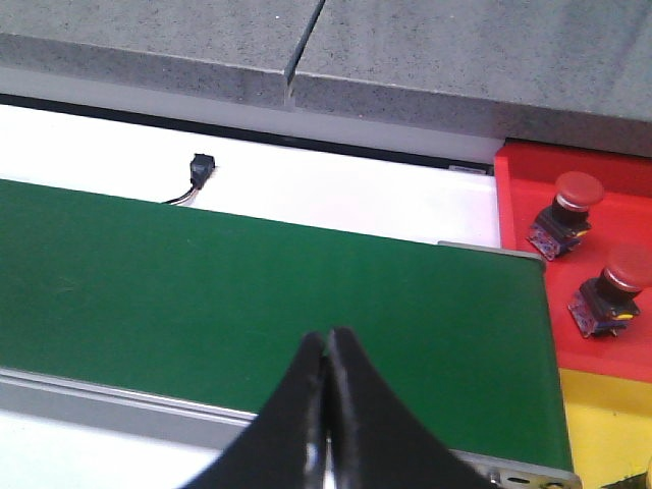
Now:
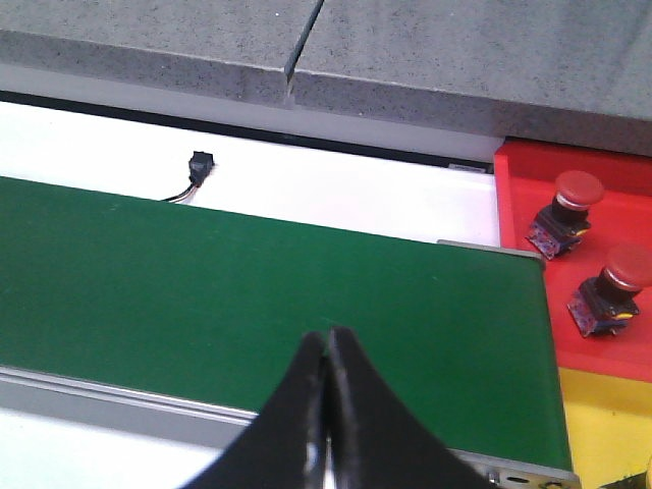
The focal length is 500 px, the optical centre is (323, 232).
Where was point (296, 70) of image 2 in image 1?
[297, 73]
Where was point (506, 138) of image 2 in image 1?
[506, 139]
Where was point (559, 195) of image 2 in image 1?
[559, 196]
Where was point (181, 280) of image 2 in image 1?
[182, 282]
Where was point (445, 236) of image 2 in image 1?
[446, 238]
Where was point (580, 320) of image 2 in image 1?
[580, 321]
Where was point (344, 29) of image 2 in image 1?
[344, 31]
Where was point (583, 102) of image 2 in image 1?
[582, 103]
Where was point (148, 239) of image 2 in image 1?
[149, 241]
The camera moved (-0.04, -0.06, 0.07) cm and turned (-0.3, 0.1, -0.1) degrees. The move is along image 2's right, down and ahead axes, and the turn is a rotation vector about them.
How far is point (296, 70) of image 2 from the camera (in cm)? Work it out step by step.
Match in image 1: (297, 73)
Lens distortion: small
With the camera's turn undone = (297, 73) rotated by (0.3, -0.1, 0.1) degrees = (296, 70)
Shift in x = 296 - 296 = 0 px, too small to triangulate
Estimated depth ≈ 47.7 cm
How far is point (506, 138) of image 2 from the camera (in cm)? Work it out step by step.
Match in image 1: (506, 139)
Lens distortion: small
With the camera's turn undone = (506, 139) rotated by (0.3, -0.1, 0.1) degrees = (505, 137)
Shift in x = 505 - 506 = -1 px, too small to triangulate
Estimated depth ≈ 49.4 cm
